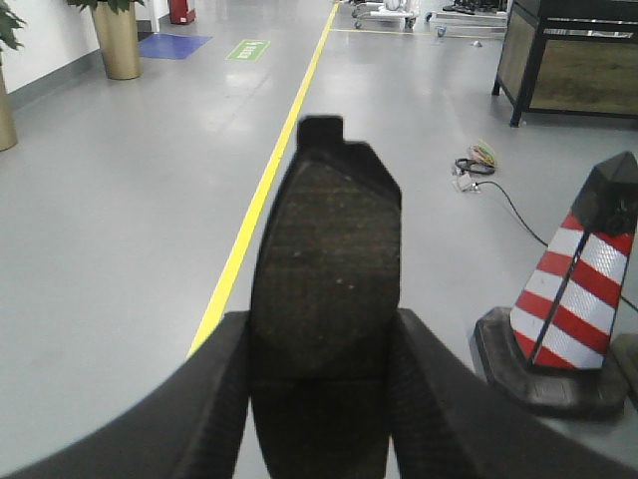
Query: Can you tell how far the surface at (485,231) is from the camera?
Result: Around 205.1 centimeters.
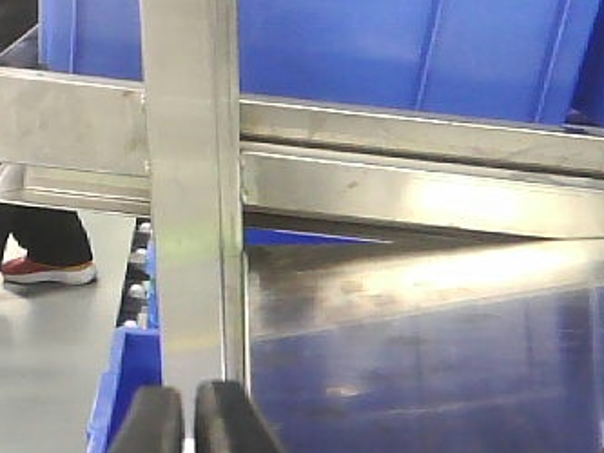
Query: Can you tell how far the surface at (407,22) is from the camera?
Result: Around 73.4 centimeters.
